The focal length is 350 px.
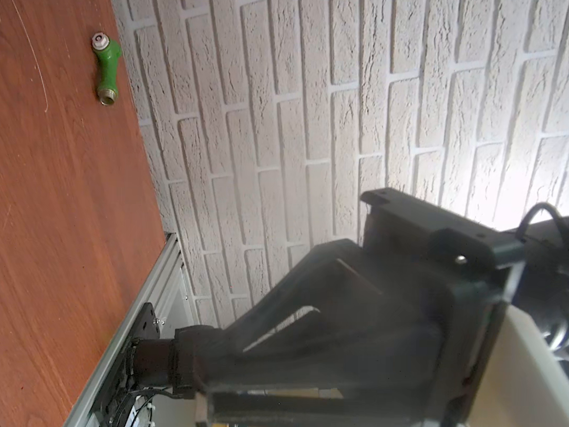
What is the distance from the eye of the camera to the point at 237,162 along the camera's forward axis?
0.668 metres

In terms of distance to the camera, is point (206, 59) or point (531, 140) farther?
point (531, 140)

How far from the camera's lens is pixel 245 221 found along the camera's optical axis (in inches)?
27.99

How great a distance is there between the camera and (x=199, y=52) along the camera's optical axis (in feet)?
1.958

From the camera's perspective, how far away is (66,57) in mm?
397

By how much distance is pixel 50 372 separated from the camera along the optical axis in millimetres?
302

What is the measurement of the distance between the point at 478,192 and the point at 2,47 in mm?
714

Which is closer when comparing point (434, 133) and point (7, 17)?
point (7, 17)

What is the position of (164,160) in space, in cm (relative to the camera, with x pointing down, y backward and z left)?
(-9.5, -66.0, 23.4)

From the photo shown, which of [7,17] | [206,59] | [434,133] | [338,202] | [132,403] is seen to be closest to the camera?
[7,17]

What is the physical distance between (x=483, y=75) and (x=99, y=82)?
570 millimetres

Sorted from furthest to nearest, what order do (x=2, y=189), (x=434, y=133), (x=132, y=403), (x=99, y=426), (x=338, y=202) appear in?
(x=338, y=202) → (x=434, y=133) → (x=132, y=403) → (x=99, y=426) → (x=2, y=189)

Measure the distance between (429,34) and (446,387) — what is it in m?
0.575

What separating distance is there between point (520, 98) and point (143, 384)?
69.0cm

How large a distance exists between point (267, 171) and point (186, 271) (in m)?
0.277

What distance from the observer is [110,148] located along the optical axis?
1.577 feet

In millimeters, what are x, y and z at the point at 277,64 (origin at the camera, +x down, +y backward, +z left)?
(-225, -609, 18)

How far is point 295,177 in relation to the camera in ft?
2.229

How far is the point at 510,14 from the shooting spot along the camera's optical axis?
594 millimetres

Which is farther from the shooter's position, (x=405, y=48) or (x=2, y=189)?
(x=405, y=48)

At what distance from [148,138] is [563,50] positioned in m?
0.653

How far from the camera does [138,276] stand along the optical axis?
53.1 centimetres

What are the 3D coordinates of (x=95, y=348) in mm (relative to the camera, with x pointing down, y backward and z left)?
(153, -384, 228)
